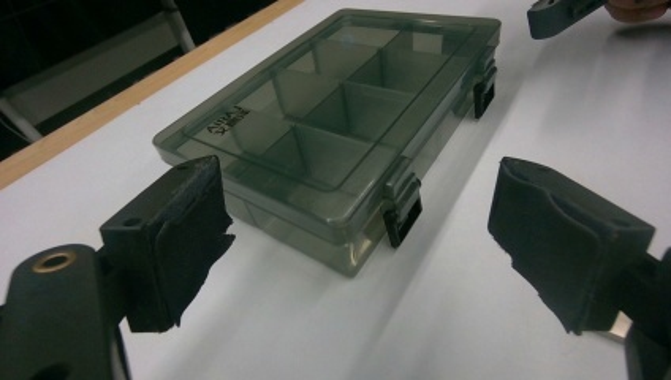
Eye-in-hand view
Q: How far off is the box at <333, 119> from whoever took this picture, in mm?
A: 213
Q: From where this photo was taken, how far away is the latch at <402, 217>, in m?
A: 0.160
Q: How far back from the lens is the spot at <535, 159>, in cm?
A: 20.1
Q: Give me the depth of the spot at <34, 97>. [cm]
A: 126.7
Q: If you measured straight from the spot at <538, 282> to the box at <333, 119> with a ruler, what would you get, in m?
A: 0.155
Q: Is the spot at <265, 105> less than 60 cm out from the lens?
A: Yes.
